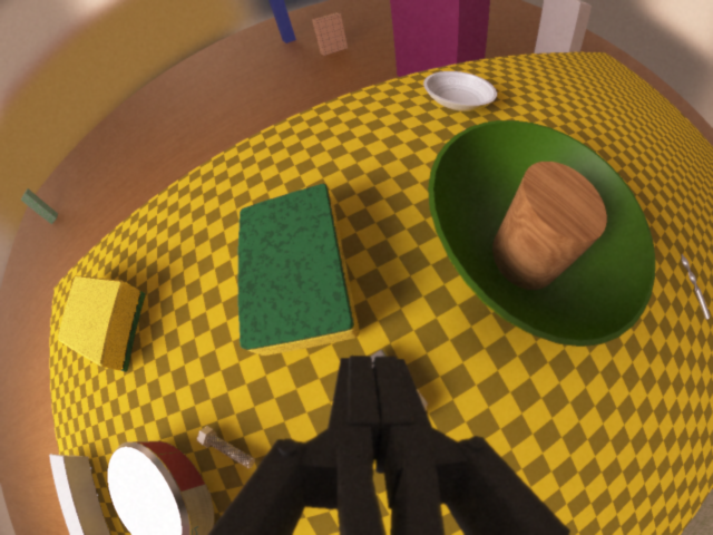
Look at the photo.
Please say distance from gripper finger tip until the bowl @ (460, 90). I need it in cm. Leave out the unit.
30.0
In this image, how far are the gripper's fingertips from the cylinder @ (547, 225) (cm)? Leave out the unit.
10.2
sideways move needed to align with the can @ (159, 490) (cm)? Leave out the unit. Use signs: + is right.
-12.4
The bowl @ (481, 203): how far in front of the fingers, along the direction the hand points (cm)? Leave out the unit.
9.1
Compute the left/right, up/down and forward/back components of the move to the bolt @ (222, 445), in the hand frame. I need it in cm. Leave out the unit. Positive means right and down and forward.
-8.8, +6.9, +1.6
